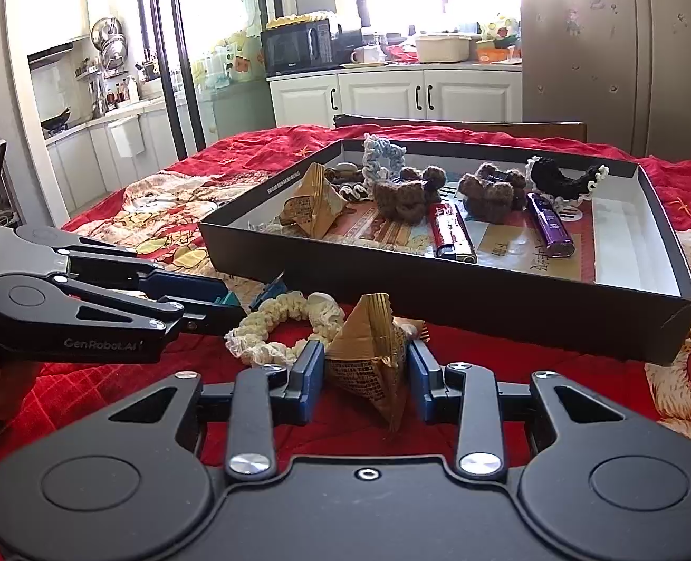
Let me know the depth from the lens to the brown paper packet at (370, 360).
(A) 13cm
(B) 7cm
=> (A)
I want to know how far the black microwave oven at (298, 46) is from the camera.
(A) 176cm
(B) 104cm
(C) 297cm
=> (A)
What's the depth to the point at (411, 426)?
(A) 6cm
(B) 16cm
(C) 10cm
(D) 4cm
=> (B)
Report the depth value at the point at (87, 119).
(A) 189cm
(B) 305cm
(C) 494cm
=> (B)
